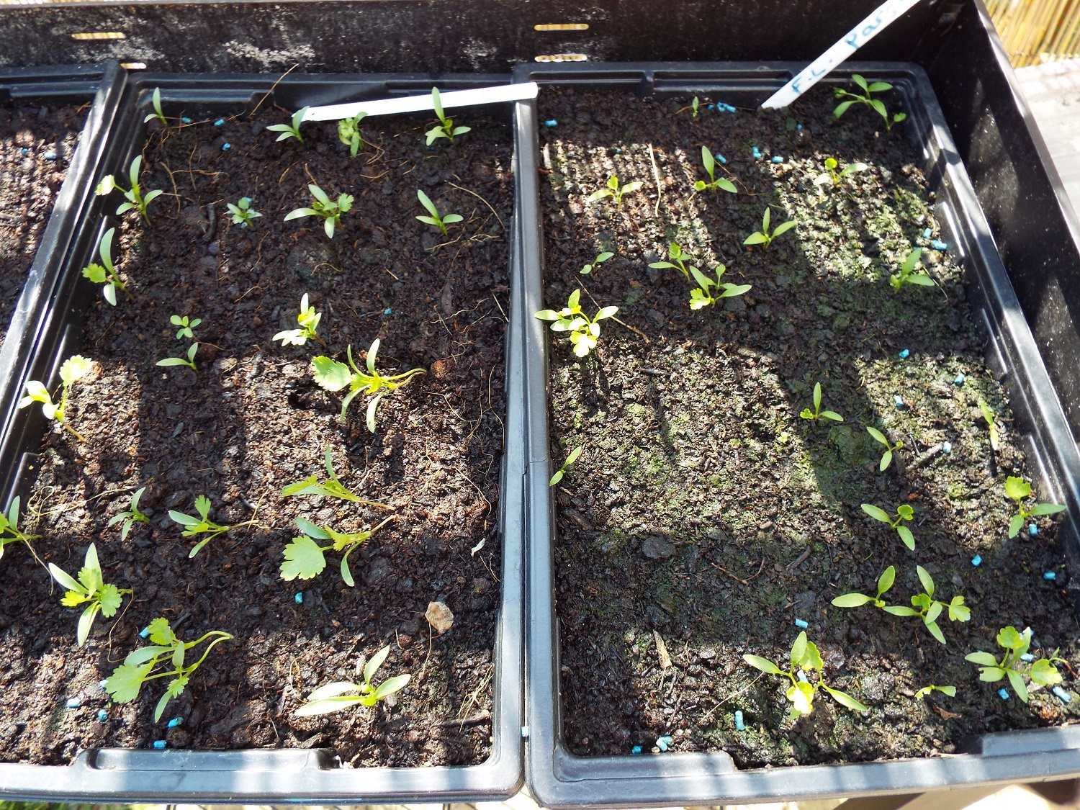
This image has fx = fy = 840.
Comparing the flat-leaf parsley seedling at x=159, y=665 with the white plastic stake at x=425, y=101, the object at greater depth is the white plastic stake.
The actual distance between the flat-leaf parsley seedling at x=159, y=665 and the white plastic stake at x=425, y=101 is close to 316 mm.
